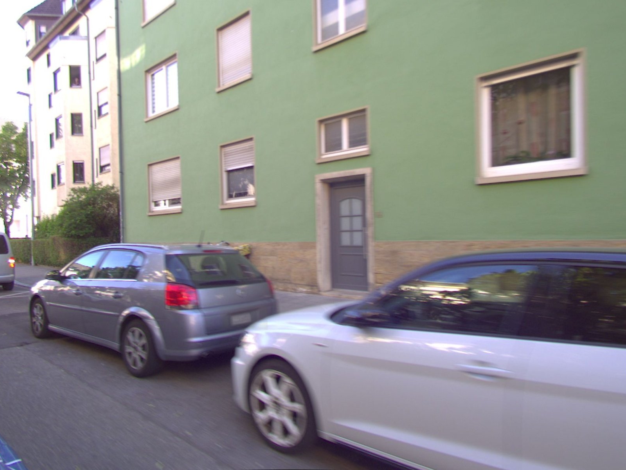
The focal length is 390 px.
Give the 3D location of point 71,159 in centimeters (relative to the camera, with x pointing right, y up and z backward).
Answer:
(-1400, 425, -2188)

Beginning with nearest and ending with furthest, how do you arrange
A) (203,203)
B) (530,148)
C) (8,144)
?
1. (530,148)
2. (203,203)
3. (8,144)

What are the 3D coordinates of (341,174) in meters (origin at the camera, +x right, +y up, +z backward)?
(0.55, 1.16, -7.71)

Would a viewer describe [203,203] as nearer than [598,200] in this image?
No

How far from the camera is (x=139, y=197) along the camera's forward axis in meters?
12.7

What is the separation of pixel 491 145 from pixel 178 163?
855 centimetres

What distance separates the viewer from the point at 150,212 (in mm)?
12256

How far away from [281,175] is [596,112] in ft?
18.3

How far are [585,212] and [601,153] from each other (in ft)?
2.48

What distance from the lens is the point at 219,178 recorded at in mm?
10089

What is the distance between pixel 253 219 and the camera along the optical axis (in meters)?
9.31

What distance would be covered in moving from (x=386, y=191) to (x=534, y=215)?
93.3 inches

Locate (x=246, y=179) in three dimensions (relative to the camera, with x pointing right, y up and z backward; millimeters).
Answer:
(-1686, 1371, -9748)

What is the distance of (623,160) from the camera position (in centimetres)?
514

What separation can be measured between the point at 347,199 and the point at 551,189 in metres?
3.55

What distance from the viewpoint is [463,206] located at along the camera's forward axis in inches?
248

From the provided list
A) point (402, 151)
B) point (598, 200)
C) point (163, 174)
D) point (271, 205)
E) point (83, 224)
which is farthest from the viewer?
point (83, 224)

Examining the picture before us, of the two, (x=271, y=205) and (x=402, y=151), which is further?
(x=271, y=205)

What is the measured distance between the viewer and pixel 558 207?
5560mm

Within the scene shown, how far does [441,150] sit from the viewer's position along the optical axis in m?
6.54

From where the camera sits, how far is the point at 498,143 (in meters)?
6.41

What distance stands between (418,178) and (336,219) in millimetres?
2013
